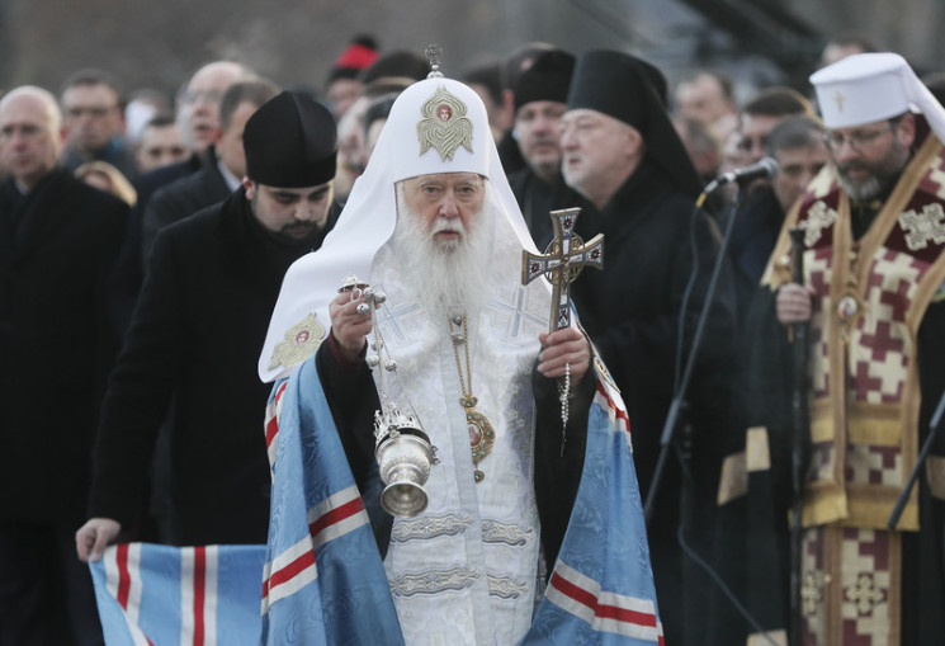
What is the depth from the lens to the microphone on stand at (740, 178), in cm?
1482.0
